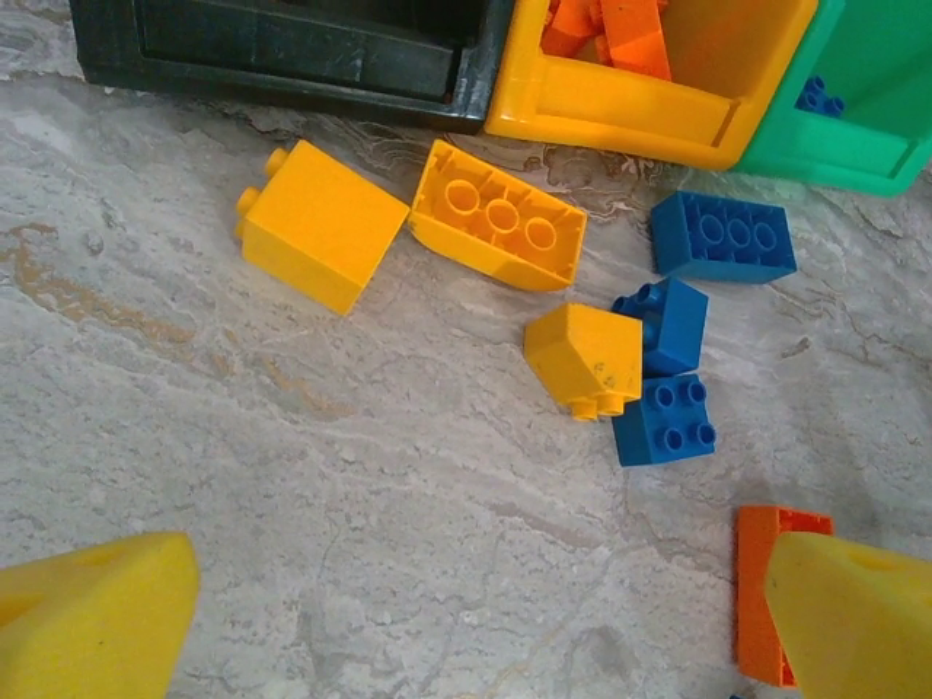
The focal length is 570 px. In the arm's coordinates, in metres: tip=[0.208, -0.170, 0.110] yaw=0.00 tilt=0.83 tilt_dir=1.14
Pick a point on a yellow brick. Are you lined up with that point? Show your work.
Yellow brick: at (318, 229)
Where the gripper would land if it went straight down: (353, 544)
Gap right in the picture: about -0.023 m
Gap up in the picture: about 0.089 m
Picture right, in the arm's axes = (cos(yaw), sin(yaw)) = (cos(0.00), sin(0.00)) = (1.000, 0.000)
Picture up, in the arm's axes = (-sin(yaw), cos(yaw)) = (0.000, 1.000)
Move = gap right * picture right + gap up * picture up = -0.023 * (1.000, 0.000) + 0.089 * (0.000, 1.000) = (-0.023, 0.089) m
Target = tip + move = (0.208, -0.170) + (-0.023, 0.089) = (0.185, -0.081) m
Length of the move = sqrt((-0.023)^2 + 0.089^2) = 0.092 m
Lined up (within 0.02 m)? 0.092 >= 0.02, so no
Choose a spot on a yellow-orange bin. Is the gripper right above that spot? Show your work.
Yellow-orange bin: at (730, 47)
Where the gripper would land if it went straight down: (353, 544)
Gap right in the picture: about 0.135 m
Gap up in the picture: about 0.198 m
Picture right, in the arm's axes = (cos(yaw), sin(yaw)) = (cos(0.00), sin(0.00)) = (1.000, 0.000)
Picture up, in the arm's axes = (-sin(yaw), cos(yaw)) = (0.000, 1.000)
Move = gap right * picture right + gap up * picture up = 0.135 * (1.000, 0.000) + 0.198 * (0.000, 1.000) = (0.135, 0.198) m
Target = tip + move = (0.208, -0.170) + (0.135, 0.198) = (0.343, 0.028) m
Length of the move = sqrt(0.135^2 + 0.198^2) = 0.240 m
Lined up (within 0.02 m)? 0.240 >= 0.02, so no
